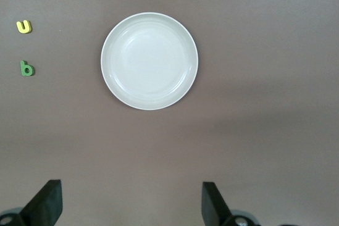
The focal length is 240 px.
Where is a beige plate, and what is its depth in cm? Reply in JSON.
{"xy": [149, 61], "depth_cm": 50.7}
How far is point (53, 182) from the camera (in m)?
0.14
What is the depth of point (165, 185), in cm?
58.6
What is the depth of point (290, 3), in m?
0.48
